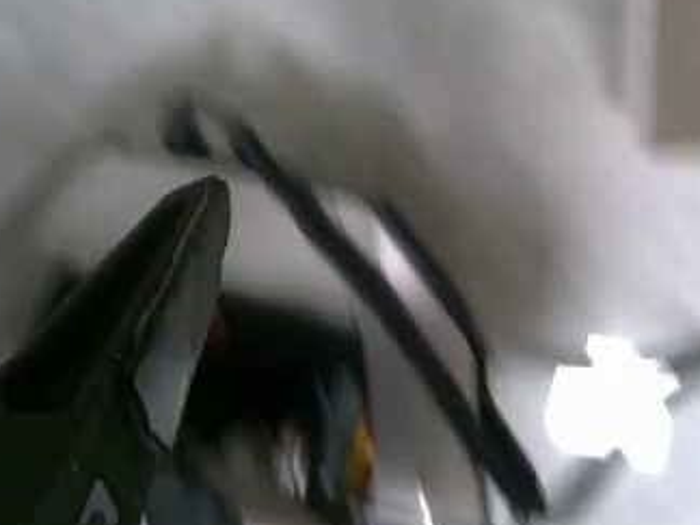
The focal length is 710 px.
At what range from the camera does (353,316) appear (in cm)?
53.3

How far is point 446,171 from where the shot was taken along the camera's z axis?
747mm

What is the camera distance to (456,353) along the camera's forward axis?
0.538m

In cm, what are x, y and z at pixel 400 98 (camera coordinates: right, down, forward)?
(5.5, -17.5, 74.3)

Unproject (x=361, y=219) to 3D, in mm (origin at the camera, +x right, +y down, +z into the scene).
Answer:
(10, -33, 532)

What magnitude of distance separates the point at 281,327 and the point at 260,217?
0.085m

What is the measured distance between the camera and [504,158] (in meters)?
0.730

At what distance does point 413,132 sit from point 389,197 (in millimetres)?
75

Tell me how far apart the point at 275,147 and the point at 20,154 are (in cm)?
31.4

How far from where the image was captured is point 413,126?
0.746 m

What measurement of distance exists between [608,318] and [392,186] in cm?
27.3

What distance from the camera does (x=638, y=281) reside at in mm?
720

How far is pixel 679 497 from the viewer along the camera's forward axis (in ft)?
2.419

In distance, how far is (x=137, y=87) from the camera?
0.819 metres

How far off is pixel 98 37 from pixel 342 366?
50.8 centimetres

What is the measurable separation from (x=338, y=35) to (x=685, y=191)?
40.0 centimetres

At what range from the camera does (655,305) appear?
0.720m

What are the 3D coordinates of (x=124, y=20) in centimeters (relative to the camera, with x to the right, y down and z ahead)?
(-24.7, -26.9, 80.5)
